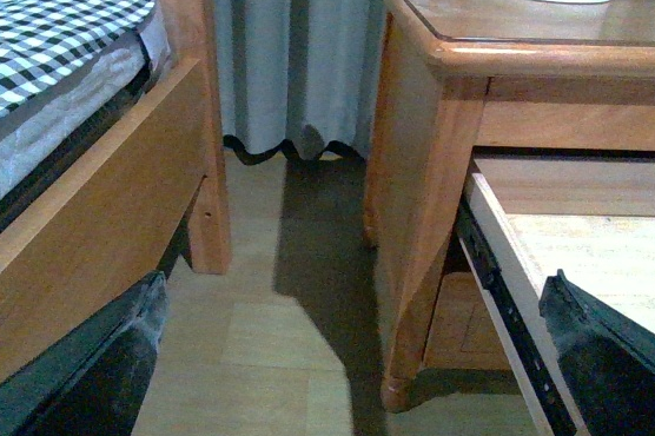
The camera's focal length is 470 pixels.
With the gripper as reference, the side rail at (511, 305) sits to the right.
Ignoring sideways offset, the side rail at (511, 305) is ahead of the fingertips along the tool axis by 0.164 metres.
To aim directly at the side rail at (511, 305), the end effector must shift, in its own camera frame, down.
